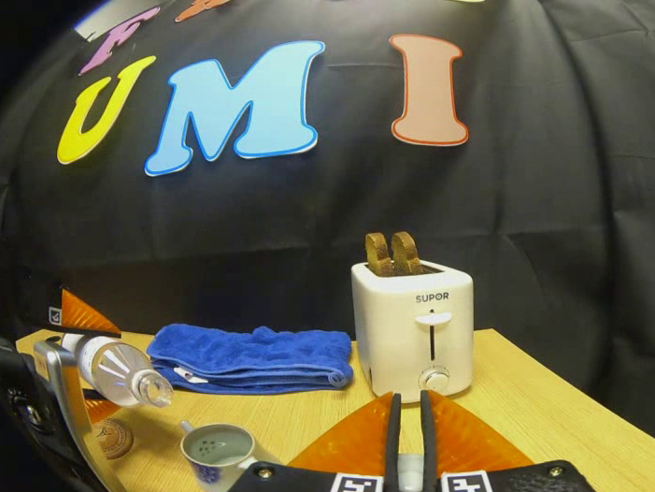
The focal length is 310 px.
the spot at <568, 248> to the folded blue towel at pixel <251, 356> straight line:
22.5 inches
depth reading for the white toaster:
10.8 inches
Euclidean distance the spot at <332, 190> to the table at pixel <555, 426>:
19.5 inches
